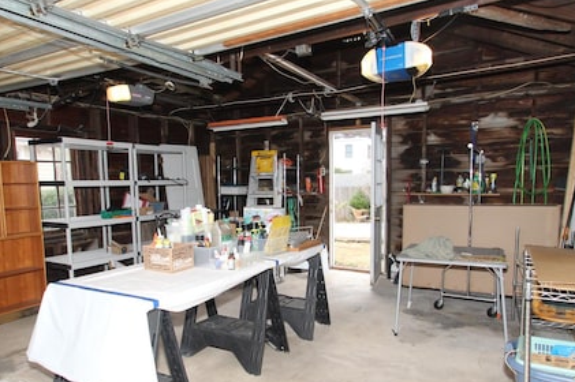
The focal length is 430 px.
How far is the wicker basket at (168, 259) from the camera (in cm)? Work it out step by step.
Edge pixels: (142, 259), (194, 256)
Physical size ≈ 36.6 cm
Apparent size = sqrt((194 - 142)^2 + (259 - 256)^2) = 52 px
Depth = focal length * physical size / apparent size = 430 * 36.6 / 52 = 302.7 cm
